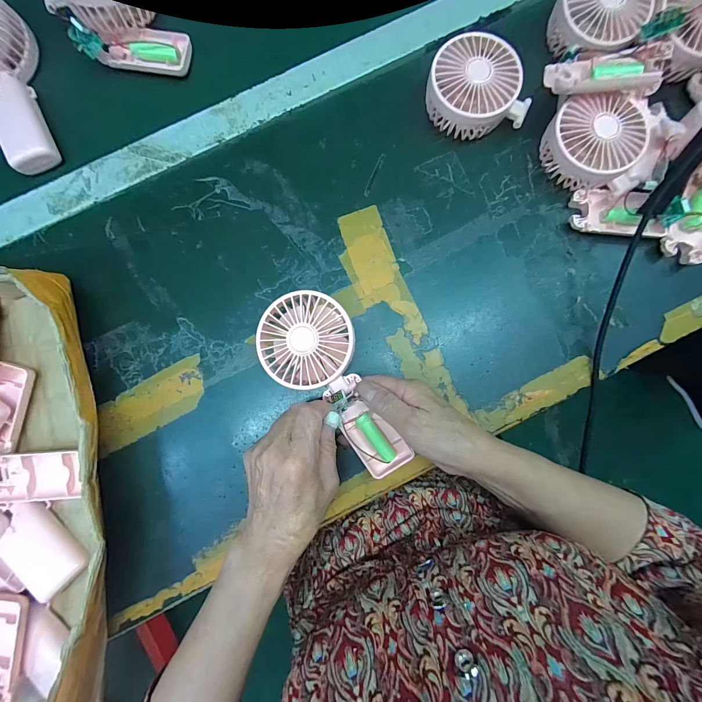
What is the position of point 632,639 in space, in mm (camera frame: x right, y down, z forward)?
(142, 146, 164)

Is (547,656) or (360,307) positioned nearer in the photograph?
(547,656)

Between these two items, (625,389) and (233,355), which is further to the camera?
(625,389)

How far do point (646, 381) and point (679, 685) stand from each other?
1.314 m

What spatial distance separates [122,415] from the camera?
1.064 feet

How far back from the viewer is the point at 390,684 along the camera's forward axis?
0.185m

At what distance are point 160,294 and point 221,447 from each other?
0.168 m

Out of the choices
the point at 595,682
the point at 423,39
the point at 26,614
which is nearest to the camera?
the point at 595,682

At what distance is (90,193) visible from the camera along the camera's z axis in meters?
0.339

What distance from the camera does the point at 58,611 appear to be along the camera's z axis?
0.298 meters

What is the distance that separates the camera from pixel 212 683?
0.222 m

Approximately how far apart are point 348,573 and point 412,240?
0.332 meters

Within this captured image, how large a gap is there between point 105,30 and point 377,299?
40.2cm

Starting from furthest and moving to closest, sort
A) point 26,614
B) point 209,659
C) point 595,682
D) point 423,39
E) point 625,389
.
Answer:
point 625,389
point 423,39
point 26,614
point 209,659
point 595,682

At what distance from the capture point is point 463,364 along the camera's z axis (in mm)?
330

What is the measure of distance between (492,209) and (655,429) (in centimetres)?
129.2

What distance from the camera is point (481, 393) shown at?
1.071 ft

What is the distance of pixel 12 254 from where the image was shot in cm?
33.4

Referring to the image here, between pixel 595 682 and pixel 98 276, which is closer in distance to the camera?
pixel 595 682

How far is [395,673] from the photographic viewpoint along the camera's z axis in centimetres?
18.7

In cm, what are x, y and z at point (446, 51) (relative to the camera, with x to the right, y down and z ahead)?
(9.2, -28.9, 31.4)

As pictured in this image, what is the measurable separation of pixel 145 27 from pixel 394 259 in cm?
36.5

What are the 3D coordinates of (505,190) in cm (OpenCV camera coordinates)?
(16.5, -17.2, 34.7)
